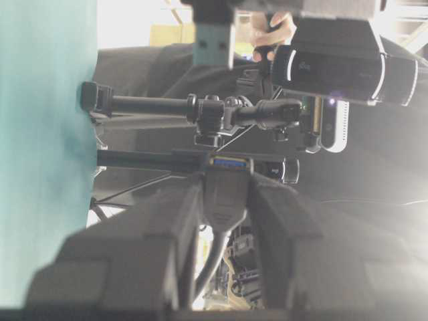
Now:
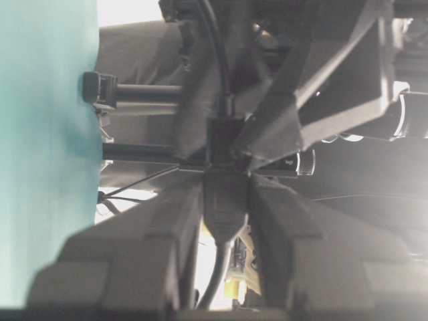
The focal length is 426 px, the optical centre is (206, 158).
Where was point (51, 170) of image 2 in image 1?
[48, 172]
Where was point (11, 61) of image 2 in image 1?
[16, 65]
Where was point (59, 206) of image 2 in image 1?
[54, 207]
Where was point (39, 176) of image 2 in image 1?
[36, 177]
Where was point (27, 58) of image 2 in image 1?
[30, 64]
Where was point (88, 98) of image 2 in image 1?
[86, 106]
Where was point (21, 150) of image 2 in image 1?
[21, 150]
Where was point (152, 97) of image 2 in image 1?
[147, 108]
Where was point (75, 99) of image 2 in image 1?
[74, 106]
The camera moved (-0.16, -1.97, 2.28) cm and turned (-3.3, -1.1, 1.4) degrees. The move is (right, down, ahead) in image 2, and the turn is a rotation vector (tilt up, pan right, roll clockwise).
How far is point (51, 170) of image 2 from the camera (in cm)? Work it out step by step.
Same point in image 1: (48, 172)
Lens distortion: small
Without the rotation = (48, 172) rotated by (3.3, 1.1, -1.4) degrees = (57, 151)
Shift in y = 151 - 170 = -19 px
Pixels from centre = 151 - 158 = -7 px
Depth = (focal length * move down - pixels from centre * move ahead) / shift = (426 * (-1.97) - (-7) * 2.28) / (-19) = (-839.22 - (-15.96)) / (-19) = -823.26 / (-19) = 43.3 cm
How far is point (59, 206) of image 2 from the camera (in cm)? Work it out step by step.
Same point in image 1: (54, 207)
Lens distortion: small
Without the rotation = (54, 207) rotated by (3.3, 1.1, -1.4) degrees = (65, 186)
Shift in y = 186 - 206 = -20 px
Pixels from centre = 186 - 158 = 28 px
Depth = (focal length * move down - pixels from centre * move ahead) / shift = (426 * (-1.97) - 28 * 2.28) / (-20) = (-839.22 - 63.84) / (-20) = -903.06 / (-20) = 45.2 cm
